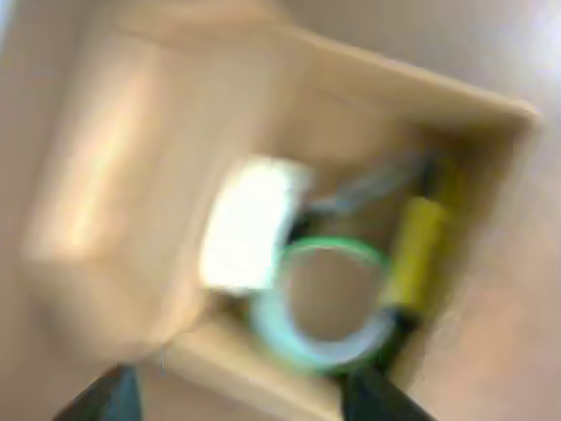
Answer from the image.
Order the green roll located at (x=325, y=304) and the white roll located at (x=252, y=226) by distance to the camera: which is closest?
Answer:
The white roll
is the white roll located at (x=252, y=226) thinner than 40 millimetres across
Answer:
No
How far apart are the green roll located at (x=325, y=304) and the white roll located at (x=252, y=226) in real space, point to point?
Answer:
~96 millimetres
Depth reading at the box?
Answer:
~382 millimetres
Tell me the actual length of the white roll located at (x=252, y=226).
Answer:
~93 millimetres
